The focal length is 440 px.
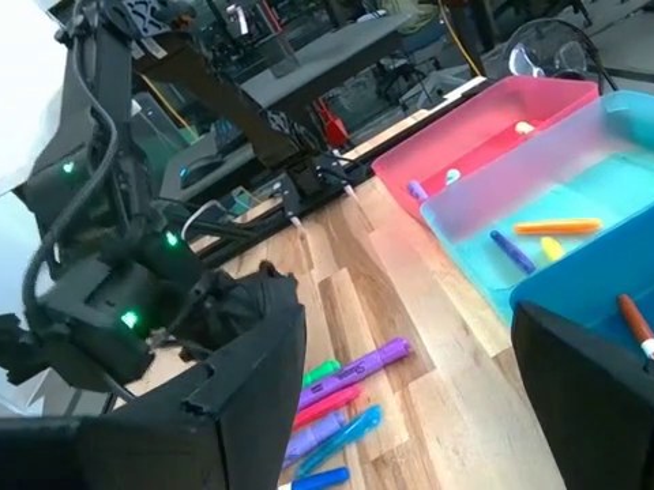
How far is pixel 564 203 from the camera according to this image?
44.5 centimetres

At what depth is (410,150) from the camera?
64.2 cm

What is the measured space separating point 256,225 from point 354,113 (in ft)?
10.13

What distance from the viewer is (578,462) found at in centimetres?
7.5

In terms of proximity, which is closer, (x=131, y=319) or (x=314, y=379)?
(x=131, y=319)

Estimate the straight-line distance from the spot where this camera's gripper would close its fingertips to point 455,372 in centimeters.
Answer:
28.0

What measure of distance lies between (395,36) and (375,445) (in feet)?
3.36

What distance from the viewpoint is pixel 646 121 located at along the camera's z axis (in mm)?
415

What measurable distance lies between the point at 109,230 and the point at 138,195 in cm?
3.1

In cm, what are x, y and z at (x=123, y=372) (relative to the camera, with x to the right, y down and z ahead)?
(-12.7, 8.0, 29.1)

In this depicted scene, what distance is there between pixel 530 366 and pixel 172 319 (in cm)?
30.4

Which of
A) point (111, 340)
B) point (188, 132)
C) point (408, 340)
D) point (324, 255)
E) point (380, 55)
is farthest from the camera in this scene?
point (188, 132)

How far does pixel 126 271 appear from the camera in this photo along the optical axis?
315mm

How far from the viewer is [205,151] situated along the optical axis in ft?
4.22

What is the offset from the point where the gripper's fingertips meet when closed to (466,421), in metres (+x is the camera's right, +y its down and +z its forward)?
(0.083, 0.114, 0.213)

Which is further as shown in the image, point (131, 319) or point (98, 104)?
point (98, 104)

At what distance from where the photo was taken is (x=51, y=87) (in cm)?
53.2

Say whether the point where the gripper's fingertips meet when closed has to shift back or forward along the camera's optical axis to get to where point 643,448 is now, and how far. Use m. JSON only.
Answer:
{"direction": "back", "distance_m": 0.049}

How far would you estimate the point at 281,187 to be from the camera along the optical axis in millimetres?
883

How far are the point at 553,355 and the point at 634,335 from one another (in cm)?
27.8

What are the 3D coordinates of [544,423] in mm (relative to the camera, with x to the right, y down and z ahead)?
(45, 37, 86)

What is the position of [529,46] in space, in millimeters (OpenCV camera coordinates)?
(951, -932, 1965)

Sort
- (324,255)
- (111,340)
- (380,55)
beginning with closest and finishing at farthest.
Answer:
(111,340), (324,255), (380,55)

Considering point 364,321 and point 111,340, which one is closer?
point 111,340

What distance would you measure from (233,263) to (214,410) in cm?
73.3

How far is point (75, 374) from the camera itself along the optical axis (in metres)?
0.30

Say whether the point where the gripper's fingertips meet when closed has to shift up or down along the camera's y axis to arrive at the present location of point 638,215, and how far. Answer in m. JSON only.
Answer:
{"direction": "up", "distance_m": 0.039}
